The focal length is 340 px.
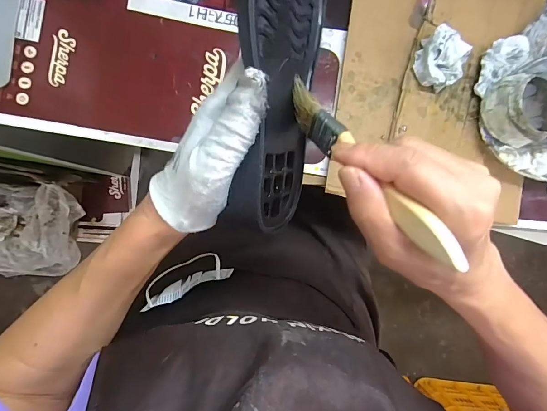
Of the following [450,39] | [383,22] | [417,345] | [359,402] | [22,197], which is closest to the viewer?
[359,402]

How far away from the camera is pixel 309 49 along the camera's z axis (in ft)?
0.759

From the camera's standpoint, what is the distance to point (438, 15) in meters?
0.382

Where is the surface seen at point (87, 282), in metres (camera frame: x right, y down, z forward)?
(-0.133, 0.055, 0.252)

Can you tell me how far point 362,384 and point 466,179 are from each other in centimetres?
12.7

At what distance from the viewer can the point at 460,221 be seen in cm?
15.5

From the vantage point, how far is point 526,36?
0.392 metres

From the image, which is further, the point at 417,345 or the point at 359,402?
the point at 417,345

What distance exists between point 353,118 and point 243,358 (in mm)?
285

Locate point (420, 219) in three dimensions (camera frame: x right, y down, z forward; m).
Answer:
(0.073, 0.007, 0.160)

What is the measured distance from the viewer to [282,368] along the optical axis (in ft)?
0.574

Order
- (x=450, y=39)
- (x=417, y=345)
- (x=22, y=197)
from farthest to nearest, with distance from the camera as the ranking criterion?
(x=417, y=345), (x=22, y=197), (x=450, y=39)

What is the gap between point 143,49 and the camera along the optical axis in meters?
0.383

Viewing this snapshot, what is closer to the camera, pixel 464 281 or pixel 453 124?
pixel 464 281

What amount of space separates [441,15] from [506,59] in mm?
96

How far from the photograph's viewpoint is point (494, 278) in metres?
0.211

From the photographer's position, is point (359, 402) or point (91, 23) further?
point (91, 23)

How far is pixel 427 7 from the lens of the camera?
0.383 metres

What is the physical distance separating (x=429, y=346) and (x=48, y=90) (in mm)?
1284

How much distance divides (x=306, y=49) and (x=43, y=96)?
0.309 metres

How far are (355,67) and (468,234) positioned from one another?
28.5cm

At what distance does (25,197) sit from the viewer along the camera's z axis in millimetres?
950

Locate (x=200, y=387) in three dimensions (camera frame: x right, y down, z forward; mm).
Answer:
(-39, 98, 185)
